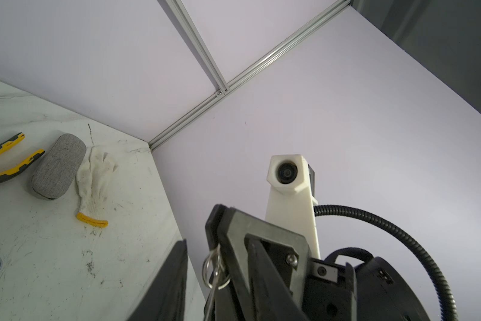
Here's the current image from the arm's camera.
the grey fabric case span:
6 inches
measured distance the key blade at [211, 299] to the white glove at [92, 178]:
18 inches
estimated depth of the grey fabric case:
15 inches
